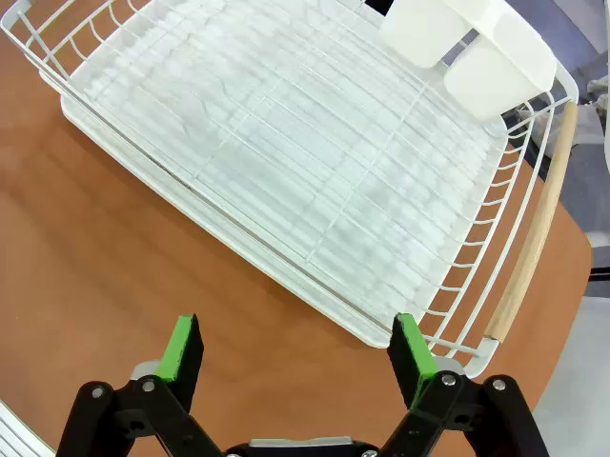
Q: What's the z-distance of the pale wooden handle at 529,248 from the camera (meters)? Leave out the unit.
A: 0.20
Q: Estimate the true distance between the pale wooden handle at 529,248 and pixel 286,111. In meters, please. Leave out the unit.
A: 0.25
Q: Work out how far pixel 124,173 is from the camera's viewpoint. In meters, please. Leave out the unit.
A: 0.29
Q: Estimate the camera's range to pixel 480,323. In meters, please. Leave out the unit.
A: 0.34
